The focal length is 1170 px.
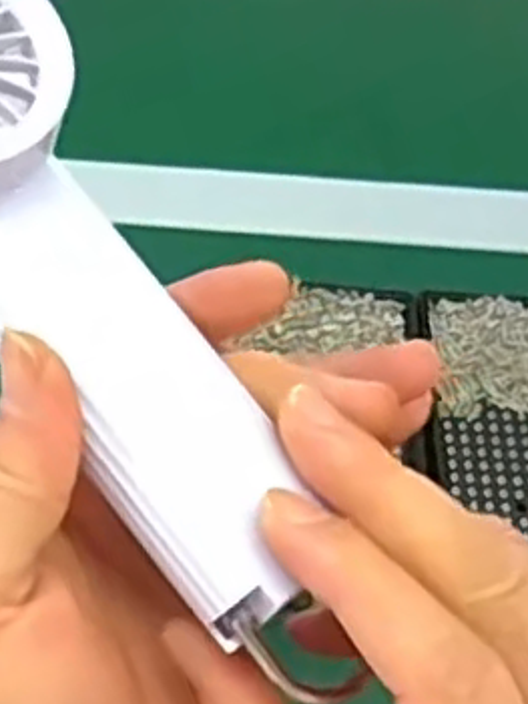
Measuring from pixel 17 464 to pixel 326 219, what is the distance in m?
0.35

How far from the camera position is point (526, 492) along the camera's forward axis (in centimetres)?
44.8

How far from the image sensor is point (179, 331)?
10.65 inches

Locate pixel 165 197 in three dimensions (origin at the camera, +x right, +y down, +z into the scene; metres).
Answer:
(-0.048, -0.074, 0.561)

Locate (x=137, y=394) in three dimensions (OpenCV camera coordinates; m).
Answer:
(-0.028, 0.009, 0.257)

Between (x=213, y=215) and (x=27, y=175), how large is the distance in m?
0.30

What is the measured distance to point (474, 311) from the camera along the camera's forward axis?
19.20 inches

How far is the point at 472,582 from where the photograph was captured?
23.7 centimetres

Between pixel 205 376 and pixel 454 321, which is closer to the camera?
pixel 205 376

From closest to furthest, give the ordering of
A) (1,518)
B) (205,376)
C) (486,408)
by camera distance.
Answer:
(1,518)
(205,376)
(486,408)

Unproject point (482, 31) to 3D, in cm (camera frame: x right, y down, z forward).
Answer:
(13.7, -20.3, 74.5)

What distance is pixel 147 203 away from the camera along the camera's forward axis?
0.56m

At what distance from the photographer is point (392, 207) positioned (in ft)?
1.88

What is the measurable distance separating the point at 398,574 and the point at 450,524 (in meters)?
0.02

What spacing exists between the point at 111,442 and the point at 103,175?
31.7 centimetres

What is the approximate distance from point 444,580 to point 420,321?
0.831ft

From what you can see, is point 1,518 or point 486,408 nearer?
point 1,518

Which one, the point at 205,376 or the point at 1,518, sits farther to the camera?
the point at 205,376

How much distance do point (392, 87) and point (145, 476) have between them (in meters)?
0.58

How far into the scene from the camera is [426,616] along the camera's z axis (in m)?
0.23

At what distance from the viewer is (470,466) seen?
45.1 cm

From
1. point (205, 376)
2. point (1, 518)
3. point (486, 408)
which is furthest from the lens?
point (486, 408)

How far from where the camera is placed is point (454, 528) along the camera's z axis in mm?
243
